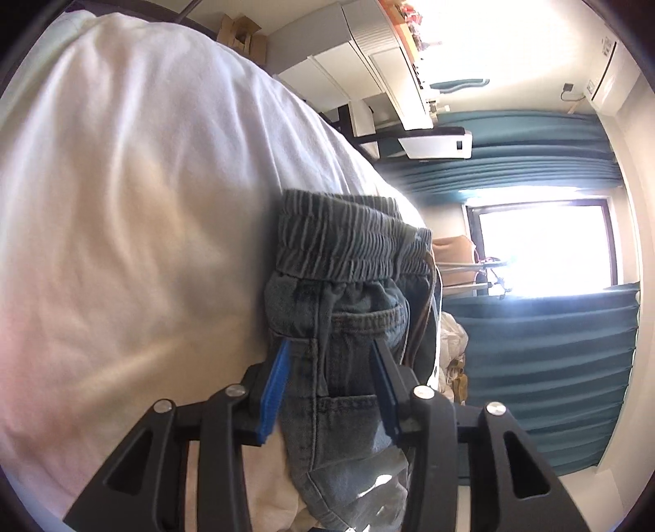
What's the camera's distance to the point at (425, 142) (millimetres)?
938 millimetres.
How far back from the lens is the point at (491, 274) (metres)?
1.334 metres.
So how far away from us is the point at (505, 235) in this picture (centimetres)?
148.9 centimetres.
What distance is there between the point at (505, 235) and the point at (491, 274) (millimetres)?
441 millimetres.
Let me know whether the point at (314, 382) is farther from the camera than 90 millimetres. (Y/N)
Y.
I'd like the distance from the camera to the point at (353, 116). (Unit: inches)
38.5 inches.
